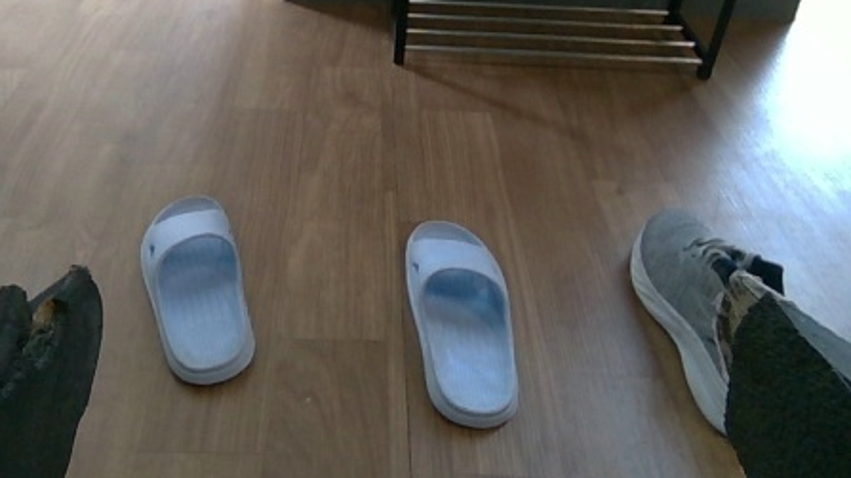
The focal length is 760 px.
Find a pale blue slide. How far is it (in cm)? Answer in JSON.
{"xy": [189, 252], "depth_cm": 76.9}
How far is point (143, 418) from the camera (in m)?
0.659
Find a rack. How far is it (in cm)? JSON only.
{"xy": [642, 37], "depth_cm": 126.3}
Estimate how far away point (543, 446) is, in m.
0.641
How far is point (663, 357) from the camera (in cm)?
71.5
